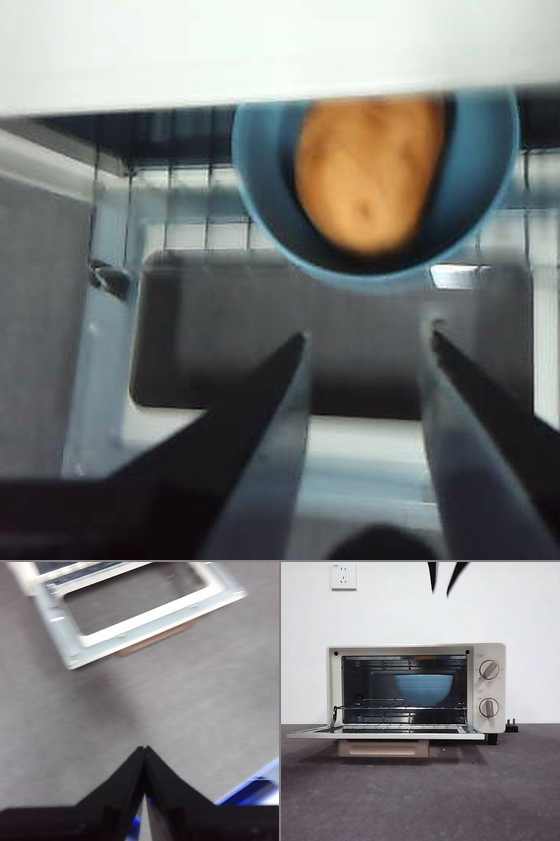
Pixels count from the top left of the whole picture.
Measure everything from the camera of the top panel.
**How far across, left or right, is the bowl @ (488, 155) from the jaws in meters? Answer in JSON. Positive means right.**
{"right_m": 0.050}

**tcp to the bowl @ (488, 155) along the approach axis, how far
(in meters) Answer in JSON.**
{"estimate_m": 0.173}

**What is the depth value of the orange-brown potato @ (370, 171) in meters? Answer in JSON.**
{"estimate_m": 0.290}

**lateral offset of the orange-brown potato @ (370, 171) from the gripper fingers in meters? Answer in JSON. Count right as positive.**
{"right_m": -0.001}

